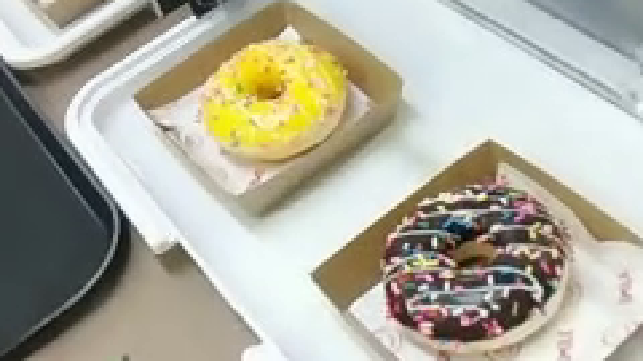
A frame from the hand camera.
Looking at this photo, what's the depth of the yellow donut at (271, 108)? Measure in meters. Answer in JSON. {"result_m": 0.581}
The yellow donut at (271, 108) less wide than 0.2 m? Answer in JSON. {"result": true}
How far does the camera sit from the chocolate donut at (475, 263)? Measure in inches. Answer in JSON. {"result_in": 18.2}
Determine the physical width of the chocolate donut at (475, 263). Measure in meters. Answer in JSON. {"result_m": 0.089}
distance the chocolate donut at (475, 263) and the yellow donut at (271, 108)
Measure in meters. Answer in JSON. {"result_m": 0.177}
